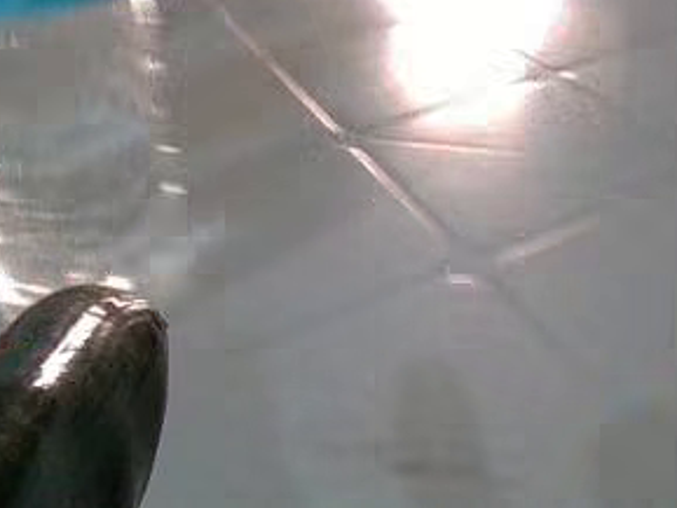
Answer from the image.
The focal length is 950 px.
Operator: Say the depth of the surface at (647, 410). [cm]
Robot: About 21.6 cm from the camera.
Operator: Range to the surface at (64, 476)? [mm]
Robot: It's about 75 mm away.
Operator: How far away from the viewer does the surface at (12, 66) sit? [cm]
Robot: Somewhere near 22.7 cm.
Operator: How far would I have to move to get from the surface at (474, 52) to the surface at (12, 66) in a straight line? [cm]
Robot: 26.8 cm or so.
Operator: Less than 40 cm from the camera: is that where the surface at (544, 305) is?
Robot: yes
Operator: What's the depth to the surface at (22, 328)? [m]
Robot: The surface at (22, 328) sits about 0.088 m away.
